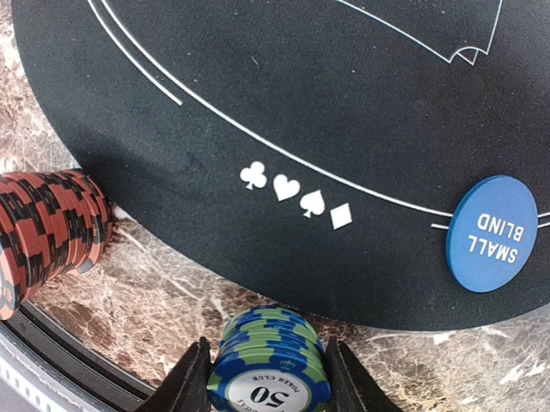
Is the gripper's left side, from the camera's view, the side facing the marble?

Yes

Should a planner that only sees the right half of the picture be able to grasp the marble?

No

